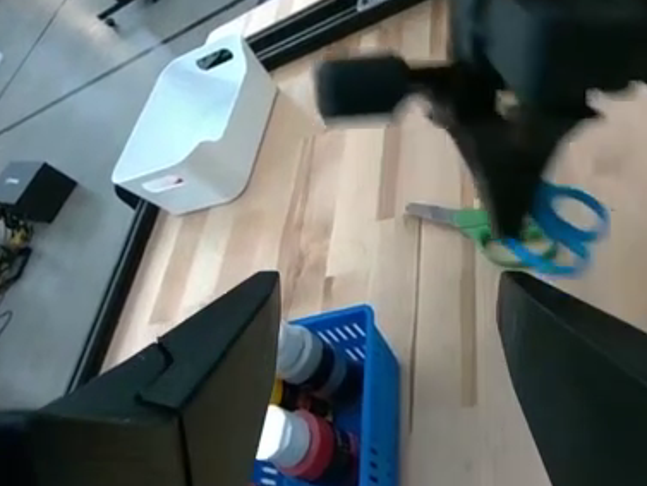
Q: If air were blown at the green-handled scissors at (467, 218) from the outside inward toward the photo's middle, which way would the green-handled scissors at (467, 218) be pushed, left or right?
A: left
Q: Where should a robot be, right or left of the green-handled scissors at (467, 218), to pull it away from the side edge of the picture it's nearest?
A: left
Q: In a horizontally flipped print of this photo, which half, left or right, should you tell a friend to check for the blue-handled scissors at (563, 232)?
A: left
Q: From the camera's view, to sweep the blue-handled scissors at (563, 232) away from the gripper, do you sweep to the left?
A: no
